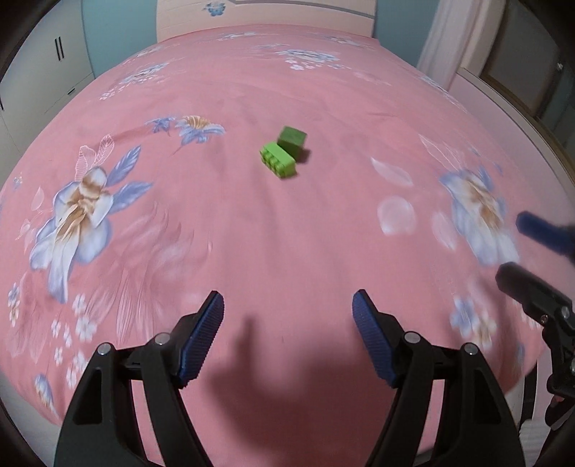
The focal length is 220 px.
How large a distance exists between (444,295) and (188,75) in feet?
2.228

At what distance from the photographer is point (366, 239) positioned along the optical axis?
0.661ft

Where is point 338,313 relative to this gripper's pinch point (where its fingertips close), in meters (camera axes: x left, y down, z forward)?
(-0.038, 0.024, 0.034)

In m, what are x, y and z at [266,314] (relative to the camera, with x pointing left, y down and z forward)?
(0.018, 0.057, 0.159)

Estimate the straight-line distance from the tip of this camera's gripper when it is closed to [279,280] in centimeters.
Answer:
4.5

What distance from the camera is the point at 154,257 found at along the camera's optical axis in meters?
0.172

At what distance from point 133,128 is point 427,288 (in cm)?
46.8

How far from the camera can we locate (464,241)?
208mm

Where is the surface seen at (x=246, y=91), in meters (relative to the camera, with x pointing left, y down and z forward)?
(0.084, -0.284, 0.347)

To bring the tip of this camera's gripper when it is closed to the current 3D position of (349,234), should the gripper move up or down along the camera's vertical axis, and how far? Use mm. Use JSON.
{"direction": "up", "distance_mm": 39}

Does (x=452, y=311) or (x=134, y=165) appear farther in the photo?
(x=134, y=165)

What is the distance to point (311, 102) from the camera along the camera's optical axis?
0.336 metres

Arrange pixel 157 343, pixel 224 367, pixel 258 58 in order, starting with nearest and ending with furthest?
1. pixel 157 343
2. pixel 224 367
3. pixel 258 58

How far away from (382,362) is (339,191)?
7.49 inches

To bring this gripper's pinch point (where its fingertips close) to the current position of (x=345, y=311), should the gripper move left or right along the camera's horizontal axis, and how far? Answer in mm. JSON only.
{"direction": "right", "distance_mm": 45}

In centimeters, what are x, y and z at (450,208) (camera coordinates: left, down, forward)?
(-21.3, -4.0, 23.3)

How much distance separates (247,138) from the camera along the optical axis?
26.4 cm

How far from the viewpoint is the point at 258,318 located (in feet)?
0.514

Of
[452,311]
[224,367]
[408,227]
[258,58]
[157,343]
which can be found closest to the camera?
[157,343]

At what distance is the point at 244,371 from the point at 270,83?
19.09 inches

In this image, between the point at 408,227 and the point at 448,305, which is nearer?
the point at 448,305

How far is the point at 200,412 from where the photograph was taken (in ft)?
0.370

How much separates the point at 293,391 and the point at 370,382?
0.060m

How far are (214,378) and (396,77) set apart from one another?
2.911 ft

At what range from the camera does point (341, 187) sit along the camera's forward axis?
23.5 centimetres

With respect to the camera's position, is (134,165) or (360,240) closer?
(360,240)

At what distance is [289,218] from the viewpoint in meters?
0.209
